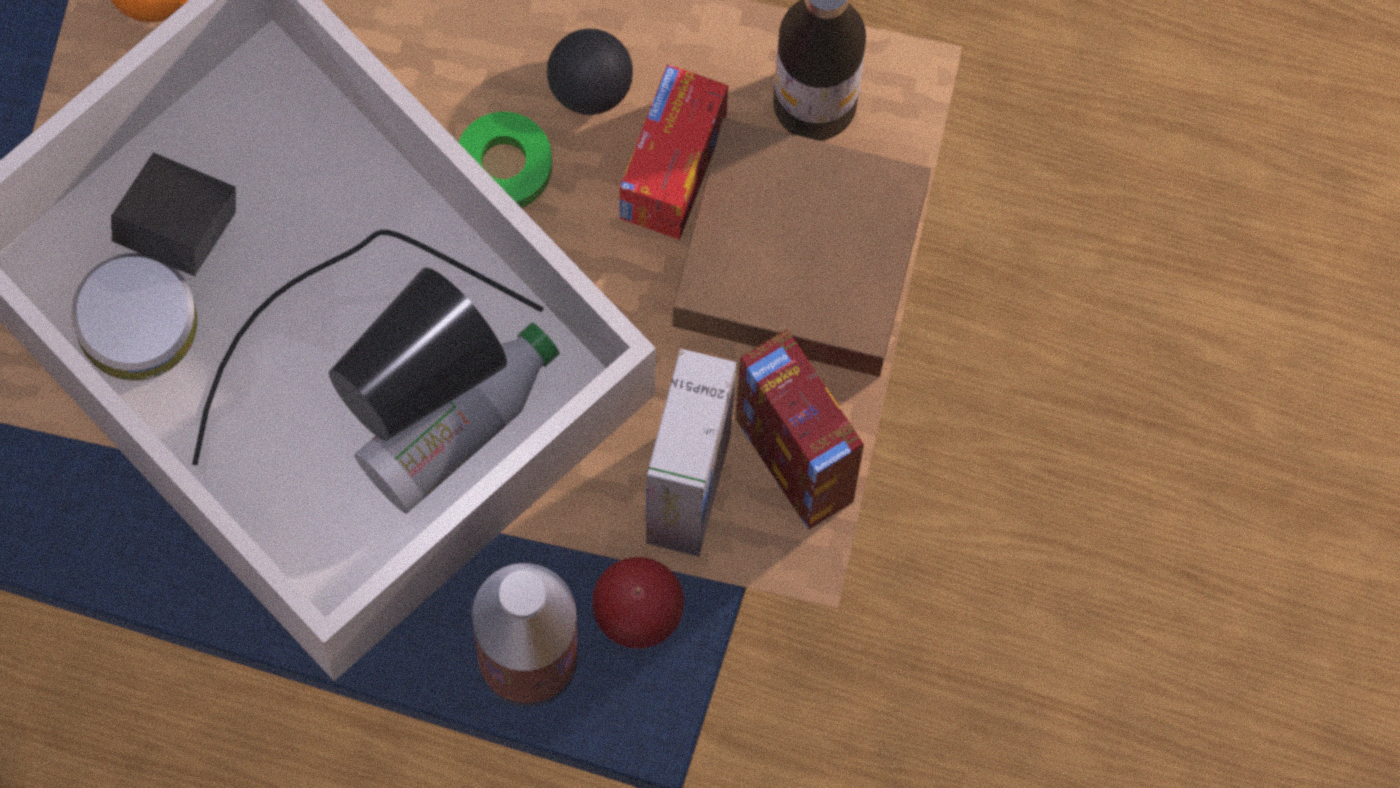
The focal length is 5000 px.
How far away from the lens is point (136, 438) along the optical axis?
3351 millimetres

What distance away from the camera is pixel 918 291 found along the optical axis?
168.97 inches

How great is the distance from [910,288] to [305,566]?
0.980 m

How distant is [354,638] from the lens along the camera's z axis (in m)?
3.375

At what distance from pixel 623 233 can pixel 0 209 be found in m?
0.435

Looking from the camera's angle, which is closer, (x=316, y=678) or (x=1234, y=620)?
(x=316, y=678)

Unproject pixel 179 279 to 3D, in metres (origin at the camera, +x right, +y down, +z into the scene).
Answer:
(-0.361, -0.079, 3.467)

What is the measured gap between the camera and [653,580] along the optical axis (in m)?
3.397

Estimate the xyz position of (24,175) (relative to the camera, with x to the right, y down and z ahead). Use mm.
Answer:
(-463, -150, 3422)

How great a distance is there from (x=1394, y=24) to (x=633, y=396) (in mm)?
1176

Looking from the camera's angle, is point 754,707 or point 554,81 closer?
point 554,81

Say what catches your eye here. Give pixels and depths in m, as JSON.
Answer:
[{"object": "bottle", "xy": [456, 426], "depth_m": 3.423}]

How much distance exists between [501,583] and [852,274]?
37.9cm

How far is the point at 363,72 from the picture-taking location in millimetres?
3431

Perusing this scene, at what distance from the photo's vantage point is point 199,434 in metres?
3.469

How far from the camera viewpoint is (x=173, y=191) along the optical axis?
11.379 ft

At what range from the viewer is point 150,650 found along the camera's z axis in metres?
4.198
